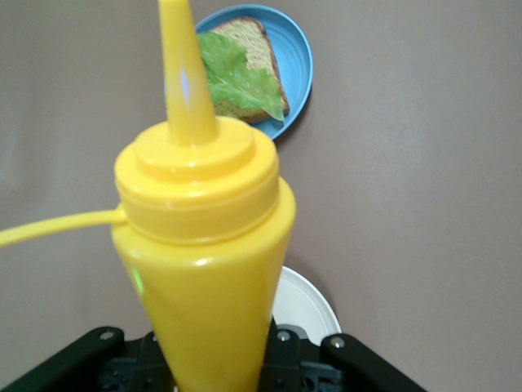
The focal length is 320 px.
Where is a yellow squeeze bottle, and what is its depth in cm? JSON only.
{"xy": [207, 204], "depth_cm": 5.7}
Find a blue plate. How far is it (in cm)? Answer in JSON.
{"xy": [292, 51], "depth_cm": 38.1}
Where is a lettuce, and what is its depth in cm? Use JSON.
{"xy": [253, 89], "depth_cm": 37.2}
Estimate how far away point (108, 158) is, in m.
0.453
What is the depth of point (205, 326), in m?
0.074
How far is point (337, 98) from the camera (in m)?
0.375
